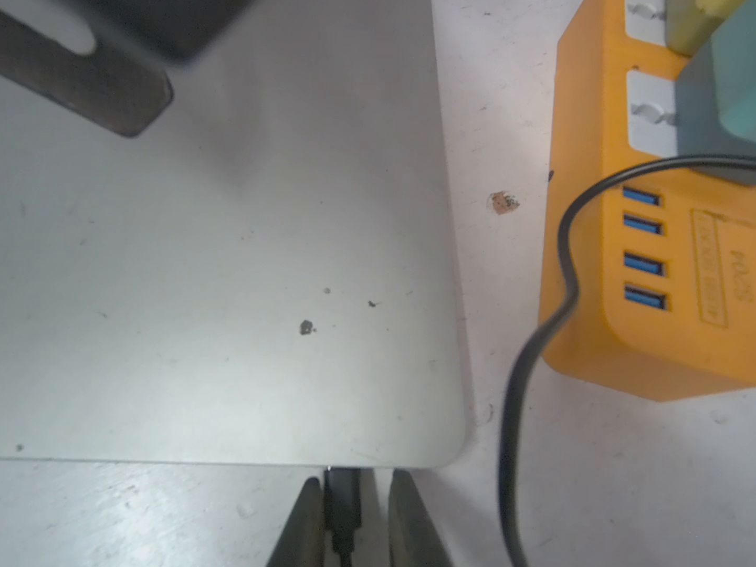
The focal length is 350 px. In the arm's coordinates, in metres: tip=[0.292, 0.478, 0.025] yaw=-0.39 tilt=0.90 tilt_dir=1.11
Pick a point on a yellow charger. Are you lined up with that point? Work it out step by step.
Yellow charger: at (674, 328)
Going straight down, the gripper lands at: (348, 494)
Offset right in the picture ≈ 0.079 m
Offset up in the picture ≈ 0.036 m
Picture right, in the arm's axes = (cos(yaw), sin(yaw)) = (cos(-0.39), sin(-0.39)) = (0.925, -0.380)
Picture up, in the arm's axes = (-sin(yaw), cos(yaw)) = (0.380, 0.925)
Move = offset right · picture right + offset up · picture up = 0.079 · (0.925, -0.380) + 0.036 · (0.380, 0.925) = (0.087, 0.003) m
Target = tip + move = (0.292, 0.478) + (0.087, 0.003) = (0.379, 0.481) m
Distance to move = √(0.087² + 0.003²) = 0.087 m
Lined up (within 0.02 m)? 0.087 ≥ 0.02, so no
